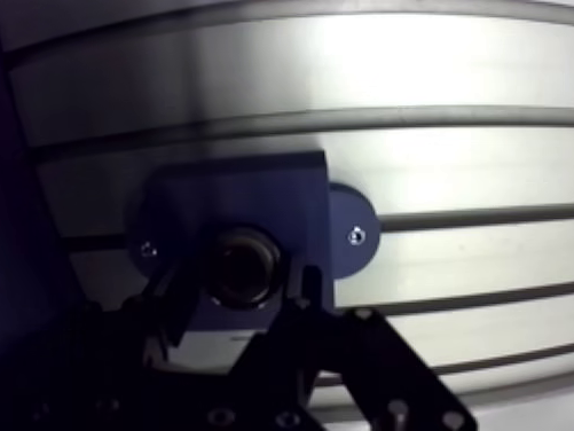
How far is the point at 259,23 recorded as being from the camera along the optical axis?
0.17 m

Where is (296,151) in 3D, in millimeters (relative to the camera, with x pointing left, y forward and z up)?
(-4, 186, 27)

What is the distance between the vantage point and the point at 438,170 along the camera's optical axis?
189 millimetres

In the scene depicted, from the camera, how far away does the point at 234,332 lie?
23.0 cm

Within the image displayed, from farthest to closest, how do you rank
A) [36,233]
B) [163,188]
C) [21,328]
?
1. [21,328]
2. [36,233]
3. [163,188]

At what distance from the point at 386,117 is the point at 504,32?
0.07 metres

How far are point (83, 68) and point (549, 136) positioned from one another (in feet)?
0.72

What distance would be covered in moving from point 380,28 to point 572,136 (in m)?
0.11

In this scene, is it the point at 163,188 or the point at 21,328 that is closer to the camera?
the point at 163,188

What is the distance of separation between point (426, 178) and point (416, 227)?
0.03 meters

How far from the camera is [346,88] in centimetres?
17.6

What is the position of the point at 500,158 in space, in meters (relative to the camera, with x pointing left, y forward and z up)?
(-0.098, 0.185, 0.027)

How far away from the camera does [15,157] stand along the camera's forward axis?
7.00 inches

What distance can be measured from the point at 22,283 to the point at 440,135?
234 millimetres

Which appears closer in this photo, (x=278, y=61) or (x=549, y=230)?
(x=278, y=61)

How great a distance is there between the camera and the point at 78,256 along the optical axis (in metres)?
0.22

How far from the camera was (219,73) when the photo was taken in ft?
0.58

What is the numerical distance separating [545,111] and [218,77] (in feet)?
0.50

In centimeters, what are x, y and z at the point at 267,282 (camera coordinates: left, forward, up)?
(0.8, 17.4, -2.7)

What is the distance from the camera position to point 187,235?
17.9 cm

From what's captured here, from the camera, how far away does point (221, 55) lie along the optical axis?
17.3cm

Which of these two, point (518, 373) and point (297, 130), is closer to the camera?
point (297, 130)

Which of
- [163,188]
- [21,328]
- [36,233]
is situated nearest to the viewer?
[163,188]
